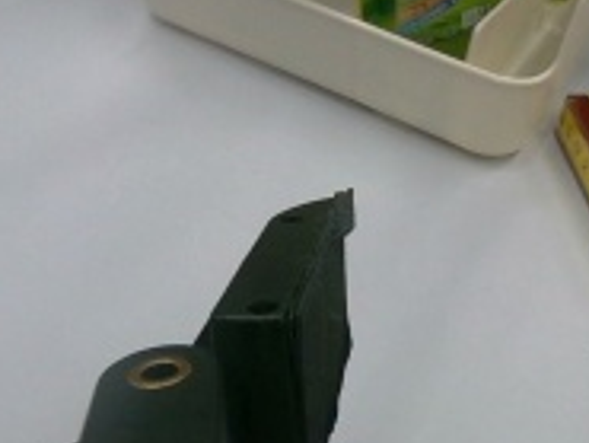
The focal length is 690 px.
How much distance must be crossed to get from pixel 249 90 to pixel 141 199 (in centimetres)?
8.5

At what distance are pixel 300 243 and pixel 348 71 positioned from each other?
23.8 cm

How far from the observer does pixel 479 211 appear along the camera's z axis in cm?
29.9

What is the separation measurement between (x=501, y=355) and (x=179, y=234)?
0.135 m

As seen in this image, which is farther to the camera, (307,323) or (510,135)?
(510,135)

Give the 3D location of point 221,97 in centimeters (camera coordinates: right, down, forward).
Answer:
(-3.2, -5.8, 35.1)

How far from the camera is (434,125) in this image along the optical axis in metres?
0.318

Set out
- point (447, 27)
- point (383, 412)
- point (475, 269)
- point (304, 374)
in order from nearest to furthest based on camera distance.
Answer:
1. point (304, 374)
2. point (383, 412)
3. point (475, 269)
4. point (447, 27)

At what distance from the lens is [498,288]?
0.269 meters

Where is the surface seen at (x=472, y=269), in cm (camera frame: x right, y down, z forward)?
(7.3, 1.9, 27.6)

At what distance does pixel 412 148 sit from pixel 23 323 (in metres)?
0.176

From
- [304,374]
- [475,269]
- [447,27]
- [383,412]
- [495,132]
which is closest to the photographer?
[304,374]

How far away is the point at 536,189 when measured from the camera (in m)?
0.309

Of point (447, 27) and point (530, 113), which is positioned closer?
point (530, 113)

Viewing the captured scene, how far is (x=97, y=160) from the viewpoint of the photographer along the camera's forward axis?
31.9 cm

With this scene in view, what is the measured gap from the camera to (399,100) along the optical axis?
319 millimetres

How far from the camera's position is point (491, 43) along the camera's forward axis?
0.306m

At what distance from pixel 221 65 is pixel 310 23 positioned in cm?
6.4

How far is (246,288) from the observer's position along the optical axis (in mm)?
89

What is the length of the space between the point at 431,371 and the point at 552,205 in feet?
0.357

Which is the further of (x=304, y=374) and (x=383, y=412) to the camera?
(x=383, y=412)

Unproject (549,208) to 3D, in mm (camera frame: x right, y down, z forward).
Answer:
(115, -7, 300)

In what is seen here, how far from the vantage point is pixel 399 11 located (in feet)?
1.017
